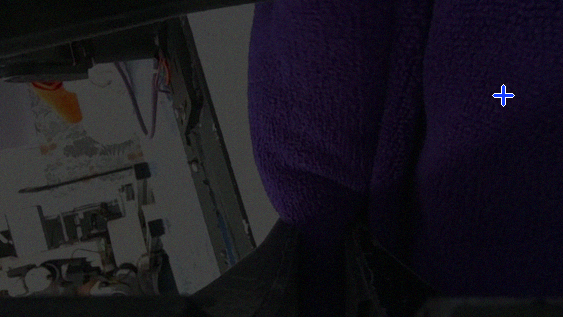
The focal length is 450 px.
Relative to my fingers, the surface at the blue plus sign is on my right.
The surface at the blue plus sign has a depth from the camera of 3.4 inches.
